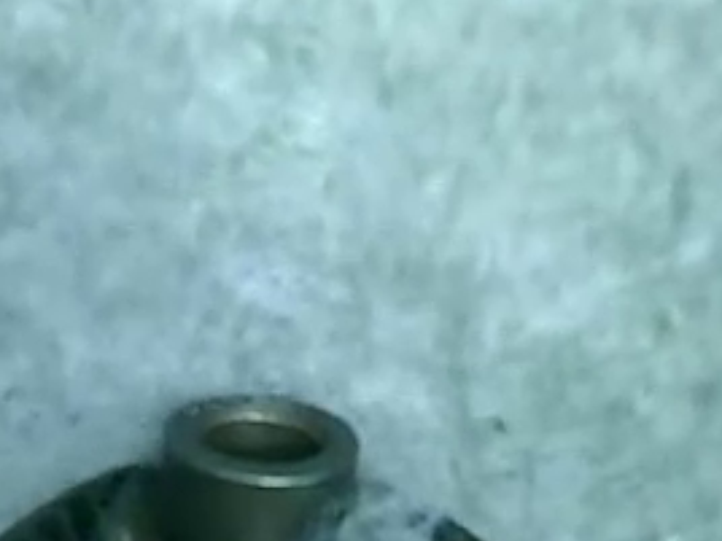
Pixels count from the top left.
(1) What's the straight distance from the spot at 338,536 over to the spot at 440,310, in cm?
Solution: 2.3
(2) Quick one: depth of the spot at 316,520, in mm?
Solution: 102
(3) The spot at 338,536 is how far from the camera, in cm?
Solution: 10.5
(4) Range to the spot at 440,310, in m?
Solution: 0.113
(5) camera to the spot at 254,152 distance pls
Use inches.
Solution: 4.2
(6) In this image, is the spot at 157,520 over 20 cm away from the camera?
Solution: no
